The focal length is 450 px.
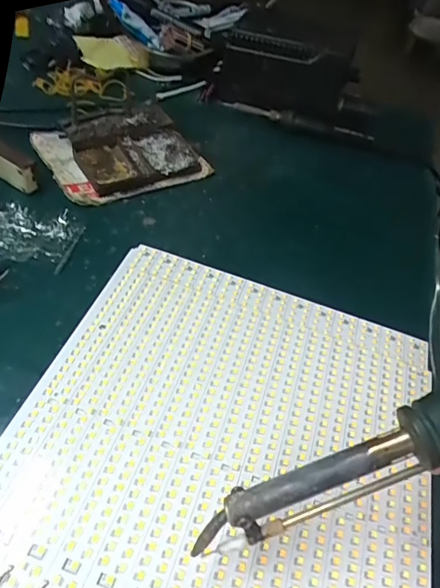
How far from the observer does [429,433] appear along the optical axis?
0.606 ft

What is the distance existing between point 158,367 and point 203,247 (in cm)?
14.0

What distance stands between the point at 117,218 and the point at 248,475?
25.2cm

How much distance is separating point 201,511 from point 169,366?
0.298ft

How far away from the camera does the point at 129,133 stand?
0.463 meters

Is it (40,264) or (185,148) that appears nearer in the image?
(40,264)

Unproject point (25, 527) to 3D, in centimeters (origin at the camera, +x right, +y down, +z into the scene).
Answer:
(-9.6, 11.4, 22.3)

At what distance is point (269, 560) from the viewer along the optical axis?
0.746 feet

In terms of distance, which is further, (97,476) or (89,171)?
(89,171)

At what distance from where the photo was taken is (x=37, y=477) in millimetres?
239

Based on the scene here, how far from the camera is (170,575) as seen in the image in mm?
218

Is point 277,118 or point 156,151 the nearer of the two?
point 156,151

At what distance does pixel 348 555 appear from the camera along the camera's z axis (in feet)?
0.775

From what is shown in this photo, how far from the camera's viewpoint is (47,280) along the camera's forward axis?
35.0cm

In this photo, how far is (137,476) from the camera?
247 mm

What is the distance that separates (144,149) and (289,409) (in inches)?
12.05

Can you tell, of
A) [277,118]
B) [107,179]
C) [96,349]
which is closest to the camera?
[96,349]

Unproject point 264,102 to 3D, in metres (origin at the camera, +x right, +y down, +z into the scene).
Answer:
(0.052, -0.224, 0.534)

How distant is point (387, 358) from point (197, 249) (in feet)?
0.587

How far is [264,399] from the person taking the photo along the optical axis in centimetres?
28.9

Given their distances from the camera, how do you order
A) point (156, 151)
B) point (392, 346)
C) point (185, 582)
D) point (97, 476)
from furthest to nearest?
point (156, 151), point (392, 346), point (97, 476), point (185, 582)

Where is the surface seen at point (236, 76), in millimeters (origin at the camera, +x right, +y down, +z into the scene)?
(19, -255, 535)

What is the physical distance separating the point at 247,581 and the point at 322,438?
91mm
